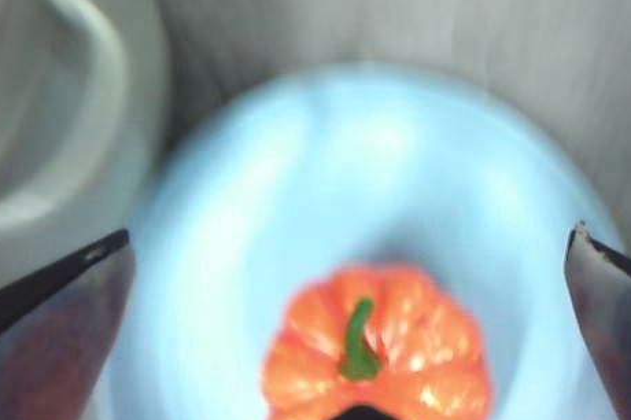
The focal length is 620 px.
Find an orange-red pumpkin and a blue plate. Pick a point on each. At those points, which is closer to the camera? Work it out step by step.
Orange-red pumpkin: at (375, 363), depth ≈ 19.5 cm
Blue plate: at (316, 170), depth ≈ 27.3 cm
Depths: 19.5 < 27.3
Closer: orange-red pumpkin
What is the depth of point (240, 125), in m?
0.263
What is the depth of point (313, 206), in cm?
27.0
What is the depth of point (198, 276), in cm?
26.5
